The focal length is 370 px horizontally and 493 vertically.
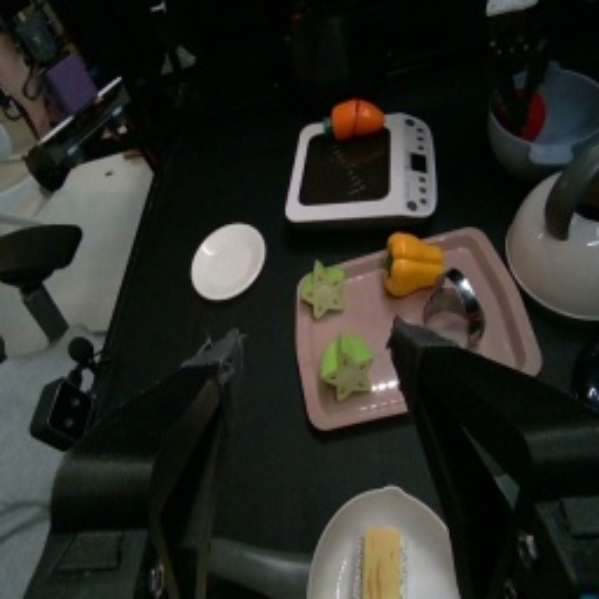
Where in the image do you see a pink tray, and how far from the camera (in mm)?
(504, 317), 380 mm

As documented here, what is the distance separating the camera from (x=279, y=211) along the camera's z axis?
1.801ft

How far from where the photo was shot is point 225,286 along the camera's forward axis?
491 millimetres

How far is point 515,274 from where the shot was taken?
394 mm

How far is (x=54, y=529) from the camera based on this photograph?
0.070 meters

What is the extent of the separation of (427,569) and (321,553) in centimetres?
8.0

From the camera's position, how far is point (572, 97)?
47.9 cm

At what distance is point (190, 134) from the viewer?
73.1 centimetres

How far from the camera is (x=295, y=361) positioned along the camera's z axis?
1.365ft

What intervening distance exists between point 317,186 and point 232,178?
0.178m

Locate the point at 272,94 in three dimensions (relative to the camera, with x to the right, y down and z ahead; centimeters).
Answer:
(-5.5, -28.9, 69.6)

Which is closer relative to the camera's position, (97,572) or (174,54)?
(97,572)

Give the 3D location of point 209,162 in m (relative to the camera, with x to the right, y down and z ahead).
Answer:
(-0.166, -0.182, 0.661)

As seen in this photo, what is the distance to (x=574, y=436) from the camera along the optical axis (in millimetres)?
73

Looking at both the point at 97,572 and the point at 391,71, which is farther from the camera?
the point at 391,71

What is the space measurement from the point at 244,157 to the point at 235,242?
16.7 centimetres

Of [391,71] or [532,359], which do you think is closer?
[532,359]

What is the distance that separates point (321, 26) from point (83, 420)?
0.533 meters
